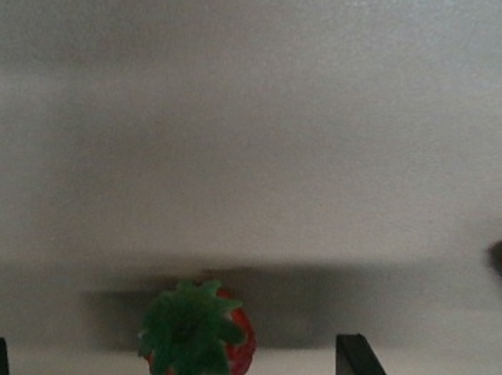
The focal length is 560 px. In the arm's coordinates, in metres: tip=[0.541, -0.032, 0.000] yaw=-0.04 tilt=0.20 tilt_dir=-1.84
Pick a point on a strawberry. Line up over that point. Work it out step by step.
Strawberry: at (198, 344)
Going straight down, the gripper lands at: (173, 346)
Offset right in the image ≈ 0.009 m
Offset up in the image ≈ 0.011 m
Image right, in the arm's axes = (cos(yaw), sin(yaw)) = (cos(-0.04), sin(-0.04)) = (0.999, -0.040)
Image up, in the arm's axes = (-sin(yaw), cos(yaw)) = (0.040, 0.999)
Move = offset right × image right + offset up × image up = 0.009 × (0.999, -0.040) + 0.011 × (0.040, 0.999) = (0.009, 0.011) m
Goal = tip + move = (0.541, -0.032) + (0.009, 0.011) = (0.550, -0.021) m
Length of the move = √(0.009² + 0.011²) = 0.014 m
Lined up before the move (within 0.02 m)? 0.014 < 0.02, so yes
